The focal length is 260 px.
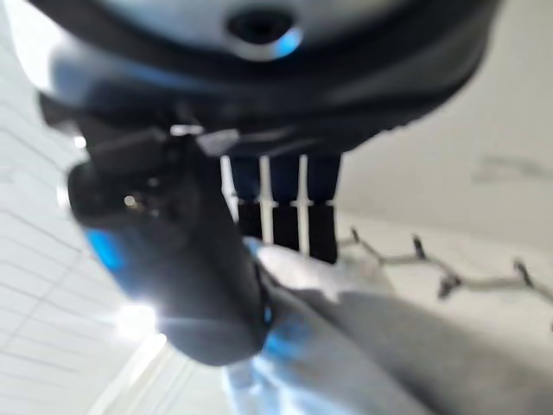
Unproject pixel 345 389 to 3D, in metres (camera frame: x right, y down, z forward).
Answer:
(0.021, 0.052, 0.079)

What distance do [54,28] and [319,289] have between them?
0.10 meters

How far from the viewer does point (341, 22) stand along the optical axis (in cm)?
4.1

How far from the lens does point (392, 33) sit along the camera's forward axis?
0.144ft

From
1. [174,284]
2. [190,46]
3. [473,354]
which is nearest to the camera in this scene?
[190,46]

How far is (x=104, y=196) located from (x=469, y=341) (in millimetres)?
124

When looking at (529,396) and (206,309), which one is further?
(529,396)

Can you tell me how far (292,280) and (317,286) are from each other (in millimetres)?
10

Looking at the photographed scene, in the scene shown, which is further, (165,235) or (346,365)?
(346,365)

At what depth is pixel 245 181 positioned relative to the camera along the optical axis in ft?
0.47

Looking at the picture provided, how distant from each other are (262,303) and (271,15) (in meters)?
0.08

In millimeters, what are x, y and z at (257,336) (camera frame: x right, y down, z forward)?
(-6, 40, 87)

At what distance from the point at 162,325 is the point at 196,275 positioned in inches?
0.74

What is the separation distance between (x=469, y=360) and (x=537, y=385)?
51 millimetres

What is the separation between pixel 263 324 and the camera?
8.9 centimetres

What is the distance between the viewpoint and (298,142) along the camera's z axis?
0.07m

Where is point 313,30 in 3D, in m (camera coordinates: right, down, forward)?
(0.006, -0.030, 0.042)

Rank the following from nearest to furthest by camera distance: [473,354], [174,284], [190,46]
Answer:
[190,46] → [174,284] → [473,354]

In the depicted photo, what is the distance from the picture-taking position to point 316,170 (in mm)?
129

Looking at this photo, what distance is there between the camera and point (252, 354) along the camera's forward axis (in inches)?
3.46

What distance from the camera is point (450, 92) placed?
0.196ft

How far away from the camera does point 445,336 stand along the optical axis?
89mm

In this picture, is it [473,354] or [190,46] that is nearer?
[190,46]
